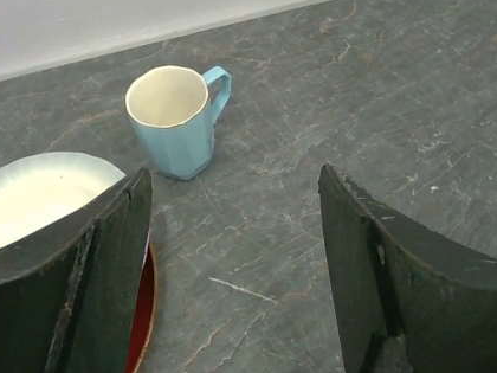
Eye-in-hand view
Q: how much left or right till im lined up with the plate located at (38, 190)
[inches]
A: Left by 8.0 in.
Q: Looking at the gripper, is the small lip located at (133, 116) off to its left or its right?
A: Left.
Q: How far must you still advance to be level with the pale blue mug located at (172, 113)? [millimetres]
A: 243 mm.
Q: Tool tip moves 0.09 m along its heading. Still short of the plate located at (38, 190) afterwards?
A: Yes.
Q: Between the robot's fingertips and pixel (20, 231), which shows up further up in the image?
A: The robot's fingertips.
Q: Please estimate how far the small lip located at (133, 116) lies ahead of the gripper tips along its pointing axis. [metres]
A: 0.203 m.
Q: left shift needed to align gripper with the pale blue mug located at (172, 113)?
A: Yes.
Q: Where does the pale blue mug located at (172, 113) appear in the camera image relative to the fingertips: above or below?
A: Above.
